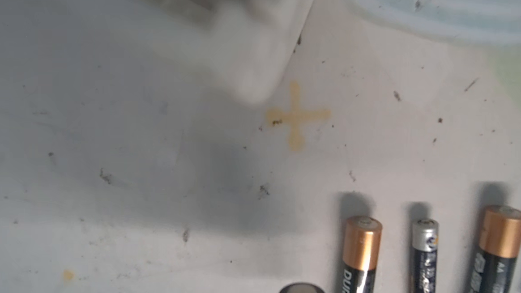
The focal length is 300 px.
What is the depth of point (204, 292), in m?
0.13
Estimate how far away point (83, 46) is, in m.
0.10
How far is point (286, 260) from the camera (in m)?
0.13
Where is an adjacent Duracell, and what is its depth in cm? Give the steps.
Position in the image: (362, 239)
Endpoints: (340, 276), (373, 280)
Size in the image = sqrt((373 - 340)^2 + (280 - 276)^2) = 33 px
Actual size: about 1.3 cm
Distance from the camera = focal length * actual size / size in the image = 300 * 1.3 / 33 = 11.8 cm
